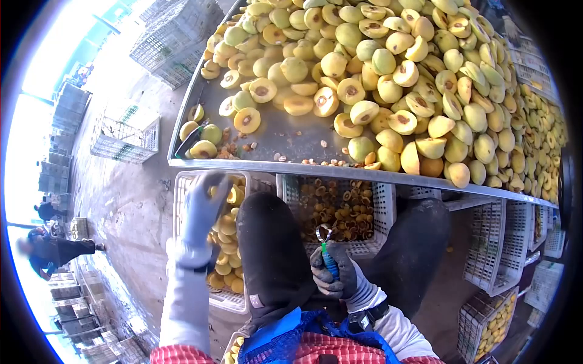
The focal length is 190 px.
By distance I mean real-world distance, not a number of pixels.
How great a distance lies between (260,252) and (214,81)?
566 mm

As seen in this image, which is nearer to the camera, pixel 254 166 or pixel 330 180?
pixel 254 166

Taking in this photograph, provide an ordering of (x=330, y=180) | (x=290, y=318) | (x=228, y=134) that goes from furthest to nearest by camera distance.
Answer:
1. (x=330, y=180)
2. (x=228, y=134)
3. (x=290, y=318)

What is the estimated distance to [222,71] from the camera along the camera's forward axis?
1.735 ft

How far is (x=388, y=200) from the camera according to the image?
506 millimetres

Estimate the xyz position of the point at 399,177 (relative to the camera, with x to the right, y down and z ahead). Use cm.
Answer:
(21.8, -2.1, 32.3)

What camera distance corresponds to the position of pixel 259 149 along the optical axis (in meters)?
0.450

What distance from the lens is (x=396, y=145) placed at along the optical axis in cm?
33.0

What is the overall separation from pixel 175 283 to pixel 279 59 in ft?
1.901

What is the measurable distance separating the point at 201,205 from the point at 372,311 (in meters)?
0.365

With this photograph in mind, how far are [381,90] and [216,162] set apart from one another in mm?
419

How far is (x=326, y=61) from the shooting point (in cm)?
35.7

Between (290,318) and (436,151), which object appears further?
(436,151)

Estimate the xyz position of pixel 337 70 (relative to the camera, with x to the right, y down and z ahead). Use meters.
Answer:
(0.109, -0.271, 0.356)

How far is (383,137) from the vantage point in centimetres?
34.0

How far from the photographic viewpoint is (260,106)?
1.585 ft

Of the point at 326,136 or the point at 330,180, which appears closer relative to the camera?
the point at 326,136

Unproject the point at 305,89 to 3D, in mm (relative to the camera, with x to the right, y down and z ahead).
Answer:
(39, -238, 401)

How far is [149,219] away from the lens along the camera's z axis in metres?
1.045

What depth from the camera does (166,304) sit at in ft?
0.791

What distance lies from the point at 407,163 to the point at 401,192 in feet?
1.433

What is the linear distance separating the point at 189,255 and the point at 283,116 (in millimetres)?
390

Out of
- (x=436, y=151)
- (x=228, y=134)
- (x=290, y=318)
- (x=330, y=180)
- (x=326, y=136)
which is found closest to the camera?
(x=290, y=318)
